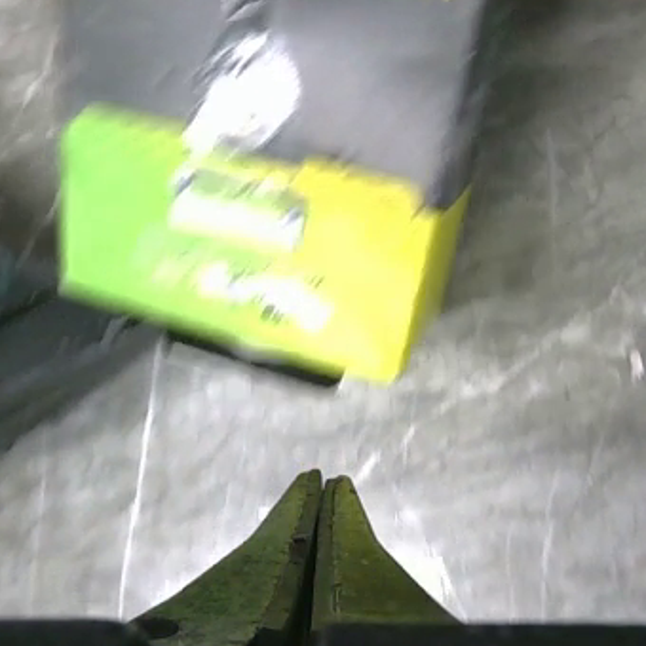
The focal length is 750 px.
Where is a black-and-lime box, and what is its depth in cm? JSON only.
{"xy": [272, 105], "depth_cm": 16.6}
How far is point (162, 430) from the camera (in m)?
0.264
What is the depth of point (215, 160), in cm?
17.4
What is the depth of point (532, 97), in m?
0.217
